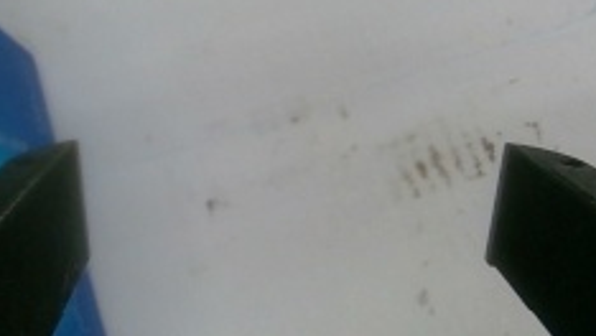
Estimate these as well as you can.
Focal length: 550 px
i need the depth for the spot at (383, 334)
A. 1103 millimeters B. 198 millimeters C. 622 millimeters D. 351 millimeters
D
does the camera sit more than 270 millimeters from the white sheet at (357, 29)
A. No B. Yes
B
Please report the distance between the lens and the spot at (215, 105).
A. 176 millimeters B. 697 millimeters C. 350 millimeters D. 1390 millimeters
C
